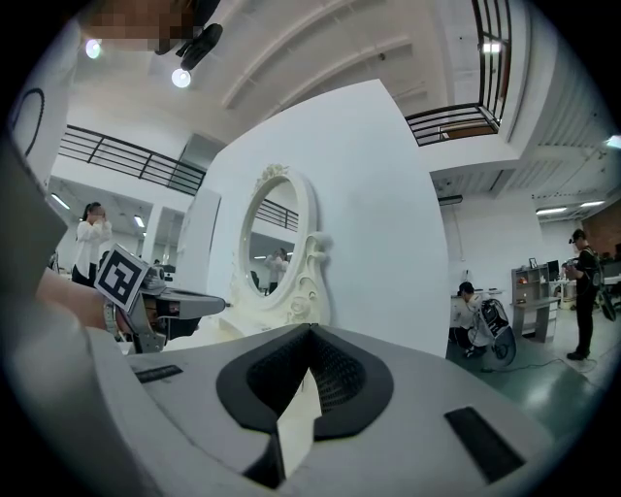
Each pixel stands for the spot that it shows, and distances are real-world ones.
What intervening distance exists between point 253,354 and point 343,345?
0.053 meters

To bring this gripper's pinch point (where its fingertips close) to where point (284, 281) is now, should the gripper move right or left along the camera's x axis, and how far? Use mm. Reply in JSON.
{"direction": "left", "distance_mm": 80}

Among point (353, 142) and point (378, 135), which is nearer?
point (378, 135)

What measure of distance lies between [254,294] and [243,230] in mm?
371

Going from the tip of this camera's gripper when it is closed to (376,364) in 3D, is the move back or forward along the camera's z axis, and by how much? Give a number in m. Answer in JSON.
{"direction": "back", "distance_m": 0.049}

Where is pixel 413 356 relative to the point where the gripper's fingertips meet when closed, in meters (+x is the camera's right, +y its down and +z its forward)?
(0.063, 0.006, -0.048)

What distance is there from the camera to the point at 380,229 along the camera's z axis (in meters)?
0.385

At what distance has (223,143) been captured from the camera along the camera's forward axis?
3.924m

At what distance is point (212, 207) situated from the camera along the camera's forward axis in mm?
1355

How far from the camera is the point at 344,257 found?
43.5 centimetres

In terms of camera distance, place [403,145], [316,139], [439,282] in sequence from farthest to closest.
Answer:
1. [316,139]
2. [403,145]
3. [439,282]

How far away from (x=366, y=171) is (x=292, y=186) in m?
0.344

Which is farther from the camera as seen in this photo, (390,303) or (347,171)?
(347,171)

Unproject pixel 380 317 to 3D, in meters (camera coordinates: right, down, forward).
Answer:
(0.182, 0.183, 0.337)

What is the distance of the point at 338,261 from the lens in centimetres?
44.7

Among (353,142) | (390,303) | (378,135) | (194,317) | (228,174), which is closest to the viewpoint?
(194,317)

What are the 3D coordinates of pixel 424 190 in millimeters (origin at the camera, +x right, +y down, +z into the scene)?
(309, -154, 324)

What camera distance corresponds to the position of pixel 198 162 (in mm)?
3834

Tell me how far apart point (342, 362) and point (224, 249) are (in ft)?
3.929

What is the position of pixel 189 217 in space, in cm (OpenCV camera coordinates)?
(-127.3, -31.0, 127.3)

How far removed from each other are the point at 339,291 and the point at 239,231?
0.659m

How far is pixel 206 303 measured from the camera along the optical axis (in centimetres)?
18.6

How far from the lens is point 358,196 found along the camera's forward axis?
1.462 feet

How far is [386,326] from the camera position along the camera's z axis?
322 millimetres

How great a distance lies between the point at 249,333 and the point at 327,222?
44.9cm

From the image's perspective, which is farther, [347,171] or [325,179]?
[325,179]

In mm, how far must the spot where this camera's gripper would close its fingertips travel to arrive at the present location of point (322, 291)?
322
